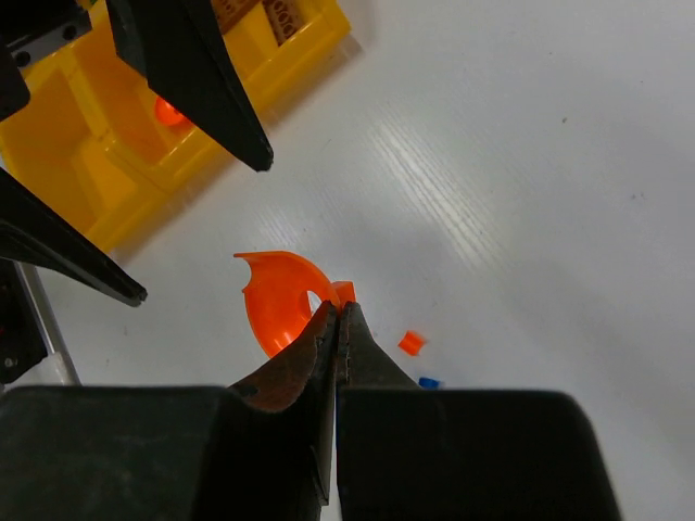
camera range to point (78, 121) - 493 mm.
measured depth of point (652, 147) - 321 mm.
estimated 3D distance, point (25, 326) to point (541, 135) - 591 mm.
